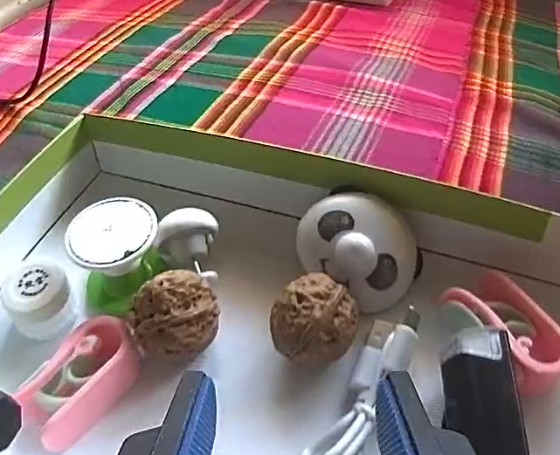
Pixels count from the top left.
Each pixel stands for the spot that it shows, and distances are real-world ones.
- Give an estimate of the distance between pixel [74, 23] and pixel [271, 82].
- ~21.3 cm
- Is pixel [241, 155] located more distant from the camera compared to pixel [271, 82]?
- no
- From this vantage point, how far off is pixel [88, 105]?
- ~30.4 cm
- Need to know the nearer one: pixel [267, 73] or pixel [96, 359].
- pixel [96, 359]
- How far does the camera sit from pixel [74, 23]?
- ~40.7 cm
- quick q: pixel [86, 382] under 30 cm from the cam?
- yes
